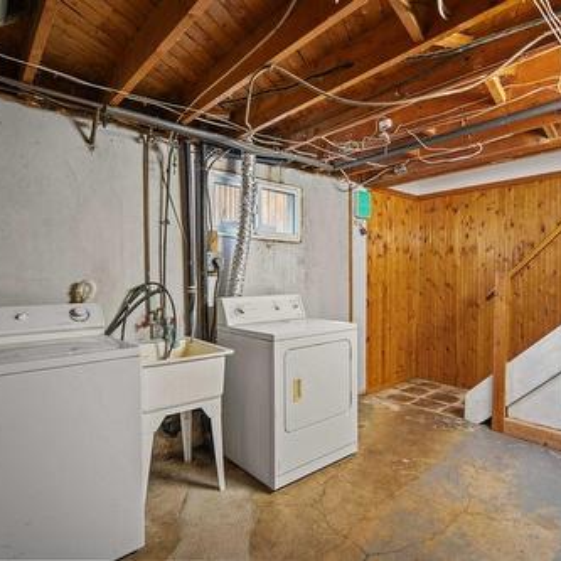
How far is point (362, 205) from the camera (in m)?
3.758
